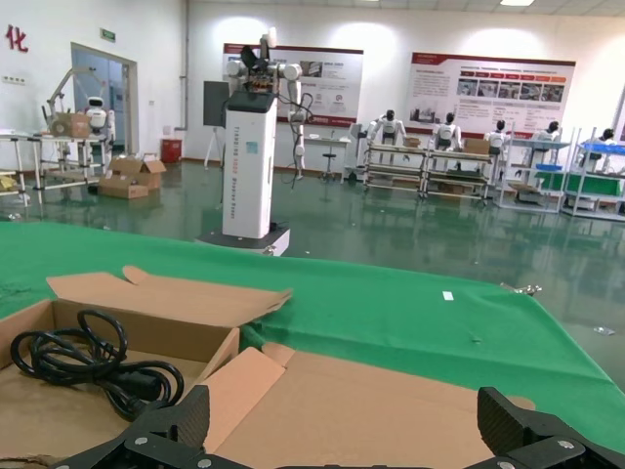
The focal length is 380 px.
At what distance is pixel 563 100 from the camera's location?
20.133 ft

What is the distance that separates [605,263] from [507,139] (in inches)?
117.54

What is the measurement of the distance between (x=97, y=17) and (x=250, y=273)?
627.7cm

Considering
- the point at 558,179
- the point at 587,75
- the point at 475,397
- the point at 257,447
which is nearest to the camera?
the point at 257,447

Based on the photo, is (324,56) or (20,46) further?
(324,56)

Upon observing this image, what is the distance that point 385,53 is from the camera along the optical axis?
20.864 feet

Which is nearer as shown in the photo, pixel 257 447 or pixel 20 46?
pixel 257 447

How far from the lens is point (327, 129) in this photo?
674.2cm

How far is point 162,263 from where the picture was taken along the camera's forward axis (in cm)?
75.5

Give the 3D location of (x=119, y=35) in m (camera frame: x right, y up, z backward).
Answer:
(-2.926, 3.017, -5.677)

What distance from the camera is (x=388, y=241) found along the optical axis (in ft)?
12.362

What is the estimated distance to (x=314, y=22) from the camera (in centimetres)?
639.7

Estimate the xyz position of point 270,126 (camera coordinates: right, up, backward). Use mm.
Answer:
(-287, 724, -2513)

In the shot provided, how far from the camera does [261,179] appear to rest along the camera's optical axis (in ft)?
8.233

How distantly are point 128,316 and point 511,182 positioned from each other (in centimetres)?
653.0

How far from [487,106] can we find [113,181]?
5774 millimetres

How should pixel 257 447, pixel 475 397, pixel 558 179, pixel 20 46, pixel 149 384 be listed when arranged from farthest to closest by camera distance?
pixel 558 179, pixel 20 46, pixel 475 397, pixel 149 384, pixel 257 447

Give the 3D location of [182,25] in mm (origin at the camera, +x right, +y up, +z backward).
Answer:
(-2377, 3782, -6798)

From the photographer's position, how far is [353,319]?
59.1cm

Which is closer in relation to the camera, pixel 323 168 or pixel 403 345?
pixel 403 345

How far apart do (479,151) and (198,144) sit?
492.7 centimetres

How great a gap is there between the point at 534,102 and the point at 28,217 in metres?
7.108

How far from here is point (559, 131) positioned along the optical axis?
6.091 metres
